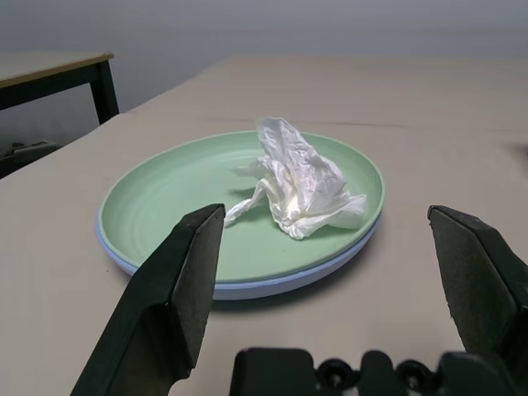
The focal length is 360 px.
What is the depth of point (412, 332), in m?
0.176
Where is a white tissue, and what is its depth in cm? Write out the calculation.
Position in the image: (303, 184)
Edge pixels: (291, 237), (308, 144)
Span in the image = √((308 − 291)² + (237 − 144)²) = 95 px
Real span ≈ 5.8 cm
Depth = focal length × real span ÷ span in the image = 360 × 5.8 ÷ 95 = 22.0 cm
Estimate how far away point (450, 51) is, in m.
1.263
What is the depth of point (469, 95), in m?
0.592
